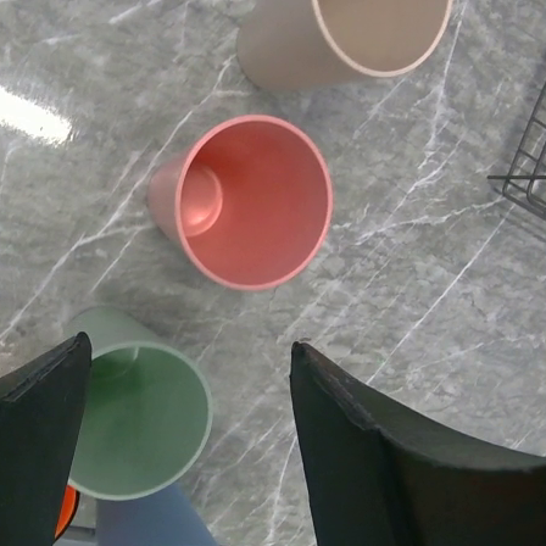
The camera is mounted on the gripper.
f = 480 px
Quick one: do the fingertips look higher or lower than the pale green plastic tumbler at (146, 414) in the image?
Higher.
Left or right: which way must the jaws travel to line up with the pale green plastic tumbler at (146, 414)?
Left.
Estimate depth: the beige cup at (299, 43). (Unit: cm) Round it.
26 cm.
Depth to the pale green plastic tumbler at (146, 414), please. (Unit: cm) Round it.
30 cm.
